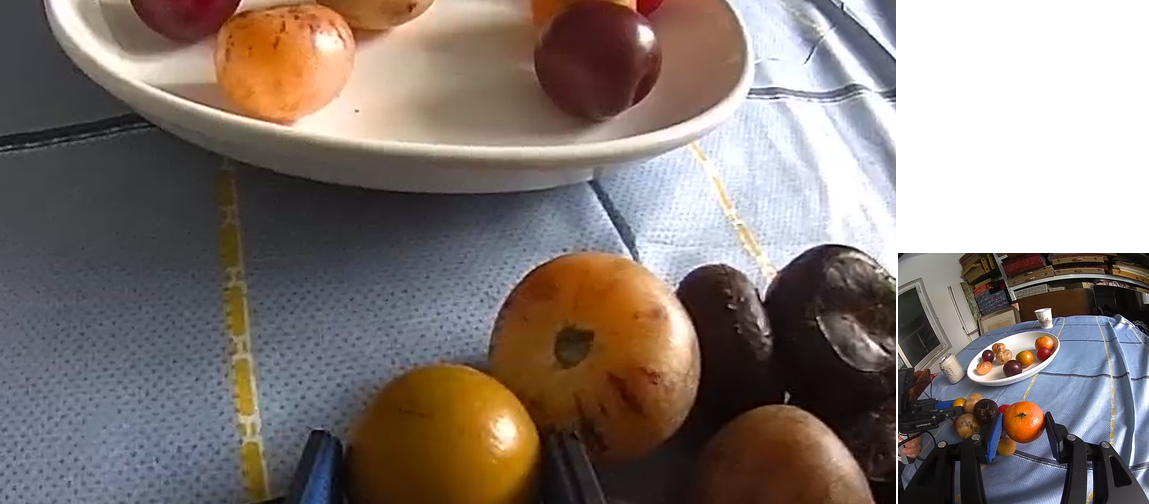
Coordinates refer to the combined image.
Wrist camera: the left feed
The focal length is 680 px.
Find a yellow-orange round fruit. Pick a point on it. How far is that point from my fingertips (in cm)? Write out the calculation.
Where the fingertips would meet: pixel (441, 462), depth ≈ 13.1 cm
Yellow-orange round fruit: pixel (446, 480), depth ≈ 10.7 cm
Ahead = object depth − fingertip depth = 10.7 − 13.1 = -2.4 cm
Right of the fingertips ≈ 0.1 cm
Down from the fingertips ≈ -0.3 cm
Total distance = √(ahead² + right² + down²) = √((-2.4)² + 0.1² + (-0.3)²) = 2.4 cm
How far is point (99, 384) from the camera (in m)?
0.14
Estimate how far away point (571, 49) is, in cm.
19.2
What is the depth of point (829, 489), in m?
0.11
